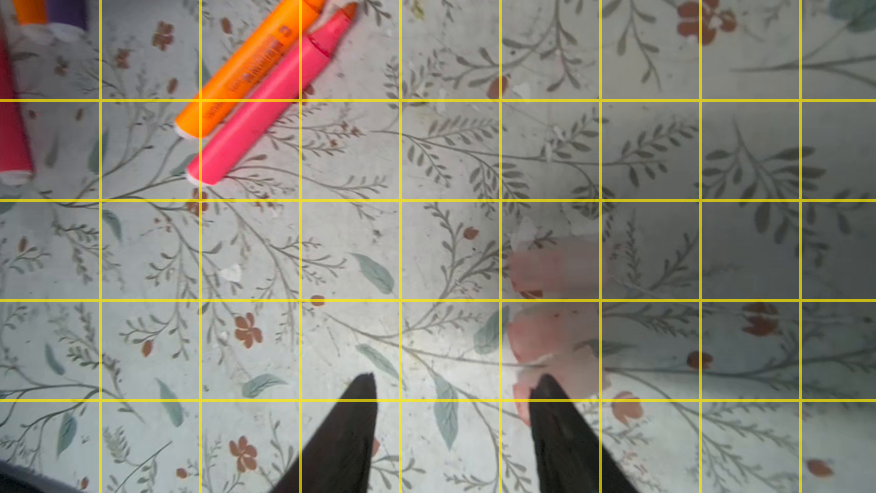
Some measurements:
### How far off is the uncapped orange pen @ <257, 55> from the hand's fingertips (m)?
My estimate: 0.172 m.

